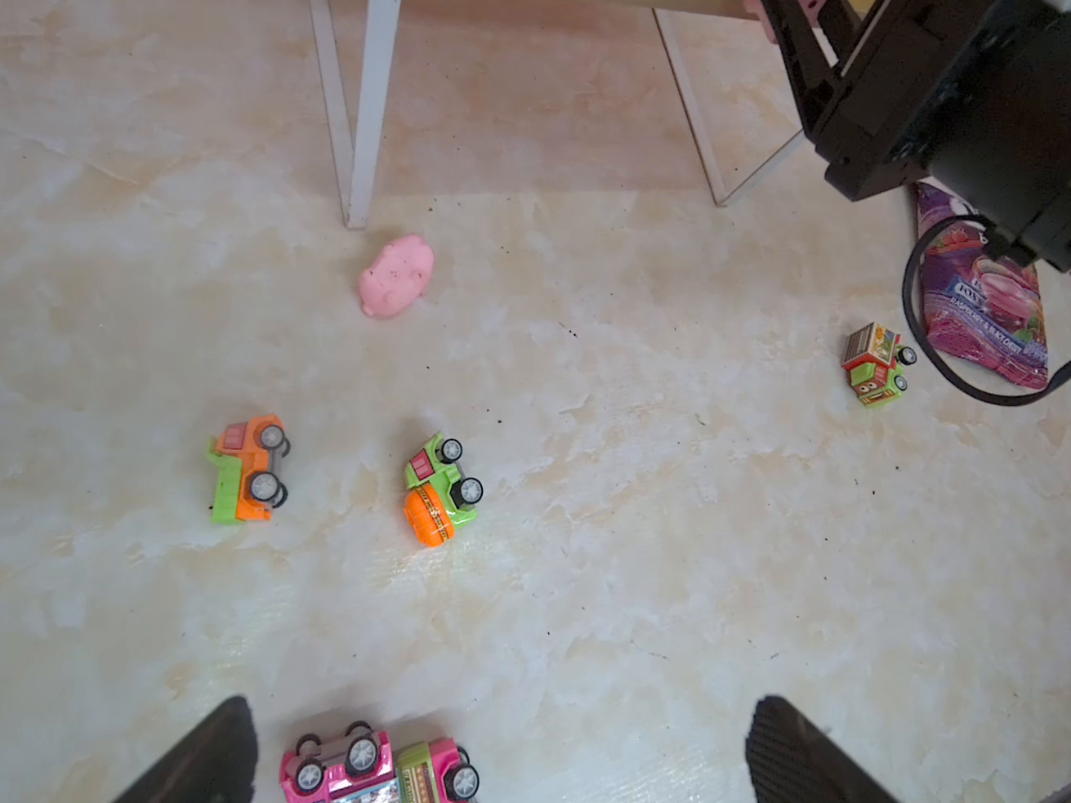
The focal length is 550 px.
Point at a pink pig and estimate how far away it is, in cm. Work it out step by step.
Position in the image: (395, 278)
Opposite edges: (363, 311), (428, 245)
Span in pixels = √((428 - 363)² + (311 - 245)²) = 93 px
Actual span ≈ 5.0 cm
Distance = focal length · actual span / span in pixels = 550 · 5.0 / 93 = 29.6 cm
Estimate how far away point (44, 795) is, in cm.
22.5
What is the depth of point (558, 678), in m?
0.301
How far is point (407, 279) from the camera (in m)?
0.307
